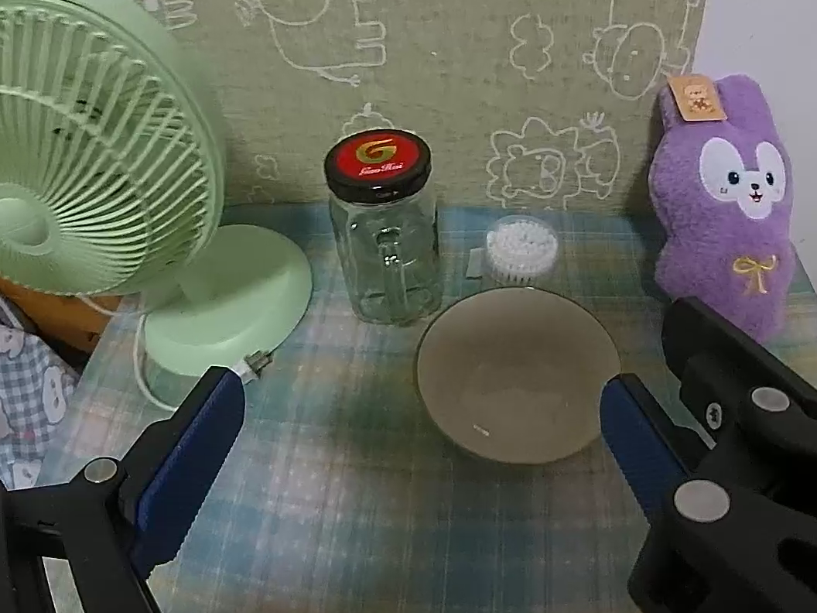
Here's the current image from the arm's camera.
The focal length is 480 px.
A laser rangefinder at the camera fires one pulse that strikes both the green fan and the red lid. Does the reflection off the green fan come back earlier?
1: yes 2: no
1
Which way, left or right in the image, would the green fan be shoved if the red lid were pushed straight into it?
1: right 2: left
2
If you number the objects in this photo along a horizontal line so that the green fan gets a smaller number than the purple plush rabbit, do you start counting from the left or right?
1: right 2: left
2
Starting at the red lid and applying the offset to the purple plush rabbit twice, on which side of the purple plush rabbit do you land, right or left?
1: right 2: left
1
